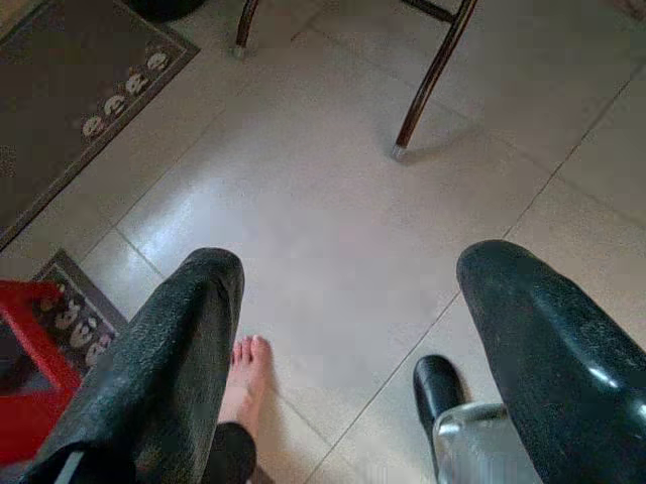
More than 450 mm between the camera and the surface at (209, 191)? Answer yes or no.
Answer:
yes
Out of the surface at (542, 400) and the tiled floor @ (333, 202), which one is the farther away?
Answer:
the tiled floor @ (333, 202)
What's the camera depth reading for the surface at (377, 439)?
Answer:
about 601 mm
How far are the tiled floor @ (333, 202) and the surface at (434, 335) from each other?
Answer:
about 264 mm
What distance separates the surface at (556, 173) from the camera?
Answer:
about 654 mm
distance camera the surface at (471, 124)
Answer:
about 682 mm
